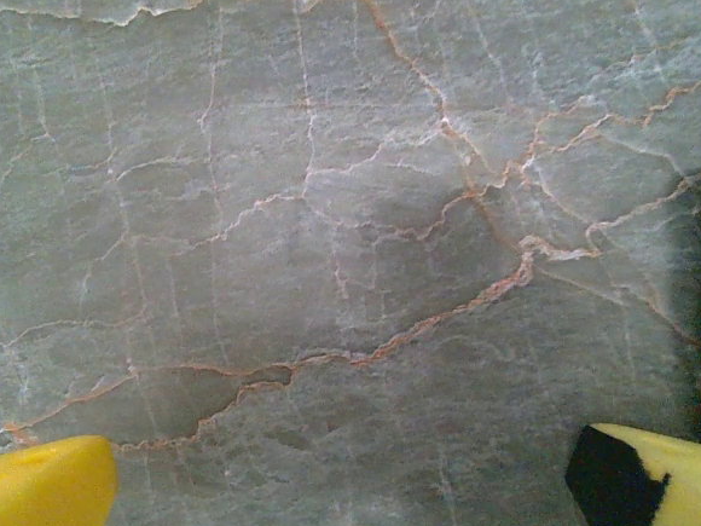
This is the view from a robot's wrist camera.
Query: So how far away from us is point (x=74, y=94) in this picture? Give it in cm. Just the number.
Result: 10.5
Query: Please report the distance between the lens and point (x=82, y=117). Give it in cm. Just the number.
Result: 10.5
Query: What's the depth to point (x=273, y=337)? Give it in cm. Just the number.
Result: 10.1
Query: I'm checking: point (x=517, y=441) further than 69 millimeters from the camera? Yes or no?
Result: Yes
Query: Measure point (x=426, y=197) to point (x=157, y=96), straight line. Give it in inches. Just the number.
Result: 2.4
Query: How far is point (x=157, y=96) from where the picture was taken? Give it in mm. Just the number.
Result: 102
